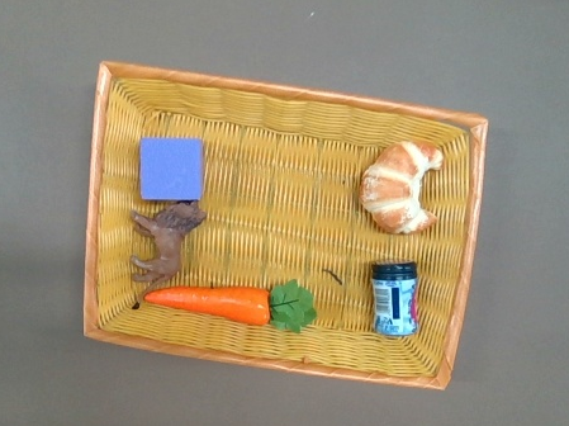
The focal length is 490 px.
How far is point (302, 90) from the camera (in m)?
0.465
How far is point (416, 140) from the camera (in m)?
0.510
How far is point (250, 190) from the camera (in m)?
0.549
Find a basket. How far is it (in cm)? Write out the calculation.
Position in the image: (289, 151)
Edges: (89, 200), (473, 254)
Apparent size = √((473 - 89)² + (254 - 200)²) = 388 px
Physical size ≈ 38.8 cm
Depth = focal length · physical size / apparent size = 490 · 38.8 / 388 = 49.0 cm
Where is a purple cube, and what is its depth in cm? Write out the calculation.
Position in the image: (170, 160)
Edges: (141, 168), (202, 168)
Apparent size = 202 - 141 = 61 px
Physical size ≈ 6.0 cm
Depth = focal length · physical size / apparent size = 490 · 6.0 / 61 = 48.2 cm
